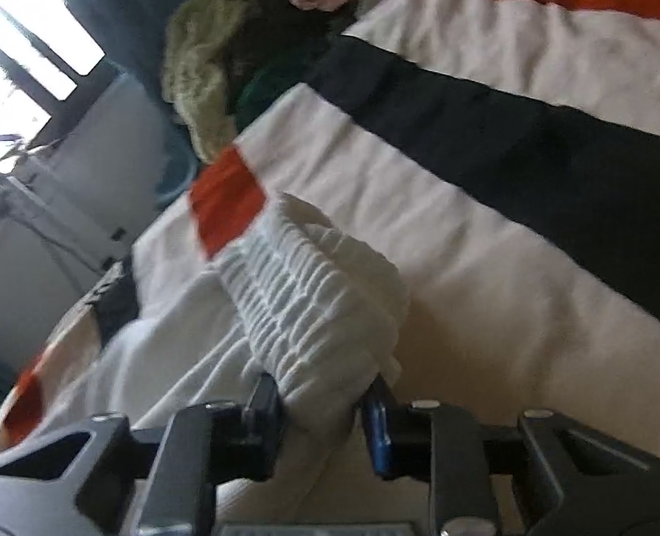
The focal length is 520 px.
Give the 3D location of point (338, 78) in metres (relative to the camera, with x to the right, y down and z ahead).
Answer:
(0.010, -0.216, 0.566)

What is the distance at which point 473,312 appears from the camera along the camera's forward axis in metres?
0.243

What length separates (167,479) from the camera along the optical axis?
0.231 ft

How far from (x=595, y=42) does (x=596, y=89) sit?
6.0 centimetres

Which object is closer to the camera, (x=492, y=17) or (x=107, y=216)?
(x=492, y=17)

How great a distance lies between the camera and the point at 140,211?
1676 millimetres

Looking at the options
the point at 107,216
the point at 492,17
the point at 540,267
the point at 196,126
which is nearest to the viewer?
the point at 540,267

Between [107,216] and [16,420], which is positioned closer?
[16,420]

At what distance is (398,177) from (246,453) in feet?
1.032

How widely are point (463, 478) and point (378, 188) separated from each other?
33.6cm

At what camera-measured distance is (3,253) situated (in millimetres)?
1615

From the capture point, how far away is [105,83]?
1595 millimetres

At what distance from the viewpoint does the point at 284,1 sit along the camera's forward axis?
4.038 feet

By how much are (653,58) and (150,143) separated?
160.6 centimetres

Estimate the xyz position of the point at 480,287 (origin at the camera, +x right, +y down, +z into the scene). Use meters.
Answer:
(0.075, 0.010, 0.251)

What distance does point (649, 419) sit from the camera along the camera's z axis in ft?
0.489

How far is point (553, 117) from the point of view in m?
0.299

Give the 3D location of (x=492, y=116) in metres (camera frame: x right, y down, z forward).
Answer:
(0.117, -0.109, 0.350)

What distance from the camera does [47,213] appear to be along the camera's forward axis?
1.448m

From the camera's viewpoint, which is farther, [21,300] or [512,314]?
[21,300]

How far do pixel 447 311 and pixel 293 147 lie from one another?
1.115 ft

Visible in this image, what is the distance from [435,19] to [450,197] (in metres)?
0.295

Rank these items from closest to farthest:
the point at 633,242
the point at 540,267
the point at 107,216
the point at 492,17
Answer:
1. the point at 633,242
2. the point at 540,267
3. the point at 492,17
4. the point at 107,216
